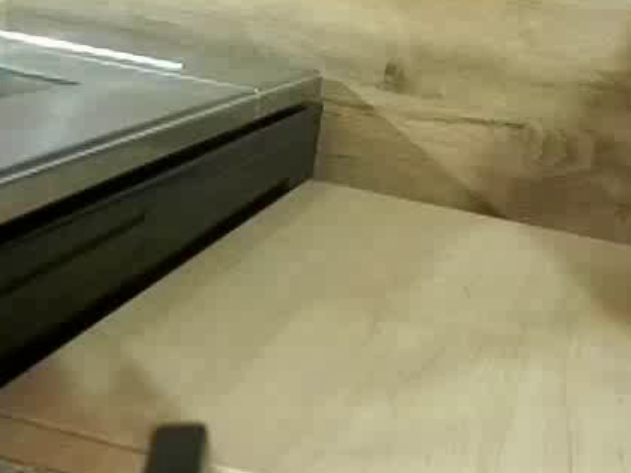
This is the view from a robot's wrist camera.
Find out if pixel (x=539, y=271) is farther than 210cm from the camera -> nope
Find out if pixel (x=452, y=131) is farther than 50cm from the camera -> yep
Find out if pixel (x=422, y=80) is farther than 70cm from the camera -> yep
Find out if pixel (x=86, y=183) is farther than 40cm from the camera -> yep
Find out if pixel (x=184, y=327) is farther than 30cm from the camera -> yep
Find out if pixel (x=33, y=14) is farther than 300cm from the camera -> nope
